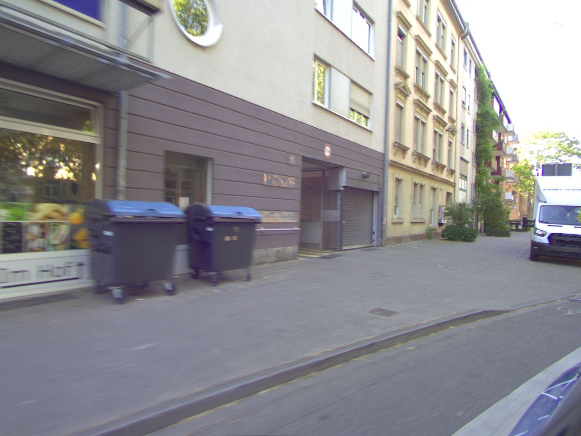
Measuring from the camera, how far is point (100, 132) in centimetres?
582

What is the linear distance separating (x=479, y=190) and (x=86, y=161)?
1355 inches

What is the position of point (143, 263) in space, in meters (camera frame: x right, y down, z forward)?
(-2.17, 0.65, 5.19)

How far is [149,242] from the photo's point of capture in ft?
17.3

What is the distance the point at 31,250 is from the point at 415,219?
17443mm

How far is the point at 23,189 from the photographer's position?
19.7 ft

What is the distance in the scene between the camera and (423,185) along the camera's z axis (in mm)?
20825

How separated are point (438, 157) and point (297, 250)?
14.6 m

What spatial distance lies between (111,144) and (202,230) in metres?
2.11

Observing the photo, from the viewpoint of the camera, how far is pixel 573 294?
804 cm

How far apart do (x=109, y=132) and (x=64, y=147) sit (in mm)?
1503

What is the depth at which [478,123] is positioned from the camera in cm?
3315

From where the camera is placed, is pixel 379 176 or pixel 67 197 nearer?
pixel 67 197

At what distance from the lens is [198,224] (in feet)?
21.6

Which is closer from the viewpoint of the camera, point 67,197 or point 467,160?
point 67,197

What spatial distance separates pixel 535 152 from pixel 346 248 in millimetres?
67191

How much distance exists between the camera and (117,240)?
4832mm

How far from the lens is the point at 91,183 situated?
6029 millimetres

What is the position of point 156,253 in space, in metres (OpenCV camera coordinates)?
(-2.05, 0.52, 5.38)

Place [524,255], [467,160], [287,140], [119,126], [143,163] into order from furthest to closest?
[467,160]
[524,255]
[287,140]
[143,163]
[119,126]

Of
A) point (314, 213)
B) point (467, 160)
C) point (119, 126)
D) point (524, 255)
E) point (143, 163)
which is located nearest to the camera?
point (119, 126)

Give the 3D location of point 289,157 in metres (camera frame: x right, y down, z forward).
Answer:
(-0.05, -1.62, 10.00)

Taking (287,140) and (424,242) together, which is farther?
(424,242)
